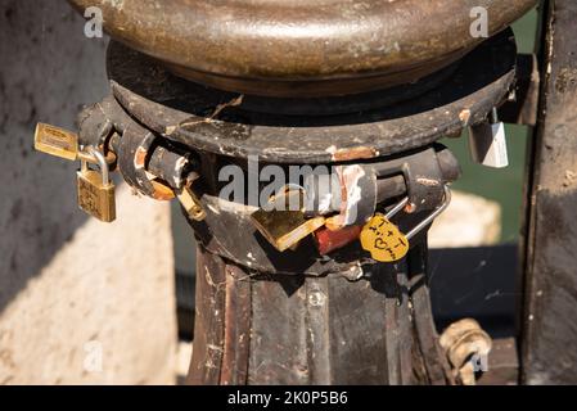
Question: Please give distance of the base of post at (x=315, y=328) from the padlock shackle at (x=428, y=218).
A: 0.26 metres
B: 0.14 metres
C: 0.47 metres
D: 0.08 metres
Answer: B: 0.14 metres

Question: How far back from the lens is the silver padlock at (x=488, y=143)?
A: 0.86 metres
B: 1.30 metres
Answer: B: 1.30 metres

Question: Give me the depth of the point at (x=327, y=158).
A: 1.16 metres
B: 0.64 metres
Answer: A: 1.16 metres

Question: From this vantage point, how far off is the brass padlock at (x=97, y=189)?
A: 1.26 metres
B: 2.54 metres
C: 3.61 metres
D: 1.79 metres
Answer: A: 1.26 metres

